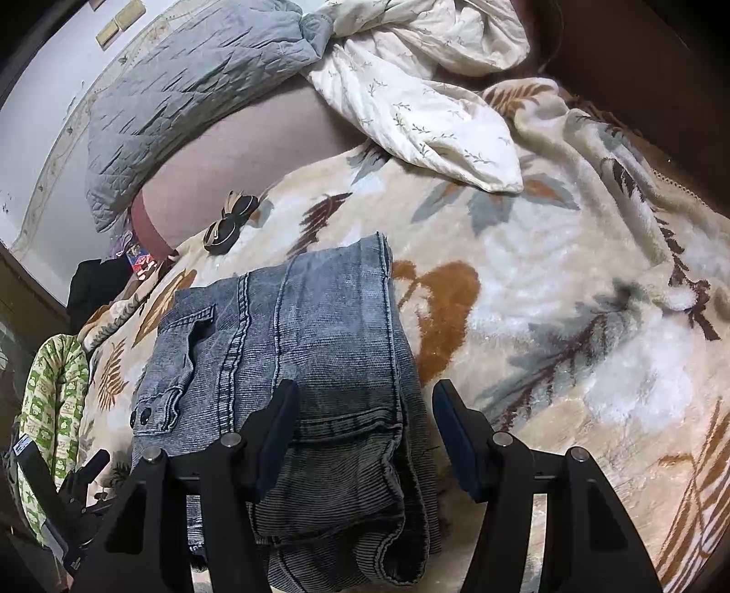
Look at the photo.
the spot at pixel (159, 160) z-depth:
0.392 m
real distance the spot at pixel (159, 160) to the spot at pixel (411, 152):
0.505 m
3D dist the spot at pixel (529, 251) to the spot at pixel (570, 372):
0.099 m
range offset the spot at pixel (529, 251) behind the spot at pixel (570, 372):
0.060 m
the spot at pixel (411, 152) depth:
0.273 m
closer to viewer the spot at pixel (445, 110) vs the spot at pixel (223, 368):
the spot at pixel (223, 368)
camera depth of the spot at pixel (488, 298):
0.171 m
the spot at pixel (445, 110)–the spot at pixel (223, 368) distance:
0.369 m
